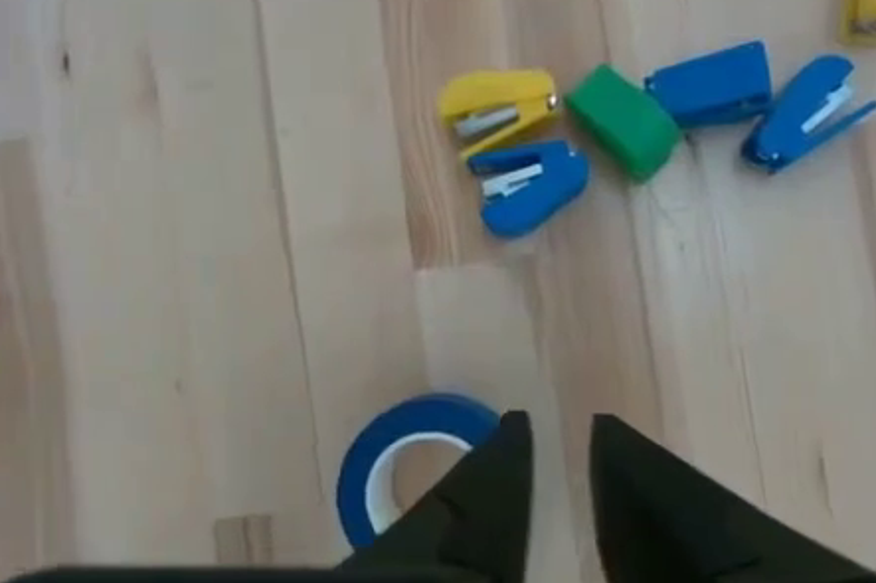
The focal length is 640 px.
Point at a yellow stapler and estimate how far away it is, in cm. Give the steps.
Position in the image: (493, 101)
Edge pixels: (451, 124), (551, 76)
Apparent size = √((551 - 451)² + (124 - 76)²) = 111 px
Real size ≈ 3.6 cm
Distance from the camera = focal length × real size / apparent size = 640 × 3.6 / 111 = 20.8 cm
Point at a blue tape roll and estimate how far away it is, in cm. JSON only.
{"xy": [445, 417], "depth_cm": 20.3}
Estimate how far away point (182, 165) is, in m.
0.235
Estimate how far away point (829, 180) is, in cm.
21.8
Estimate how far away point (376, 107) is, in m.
0.230
